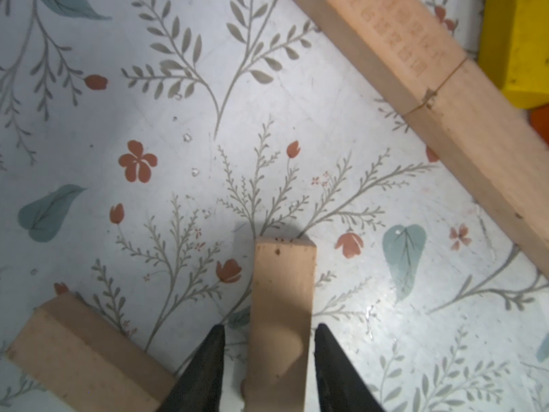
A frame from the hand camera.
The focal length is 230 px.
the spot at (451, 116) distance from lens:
88 mm.
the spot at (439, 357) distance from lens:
108 mm.
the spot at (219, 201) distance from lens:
100 mm.
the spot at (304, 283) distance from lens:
85 mm.
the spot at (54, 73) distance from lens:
95 mm.
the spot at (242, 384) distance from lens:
106 mm.
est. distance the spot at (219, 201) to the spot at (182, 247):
25 mm.
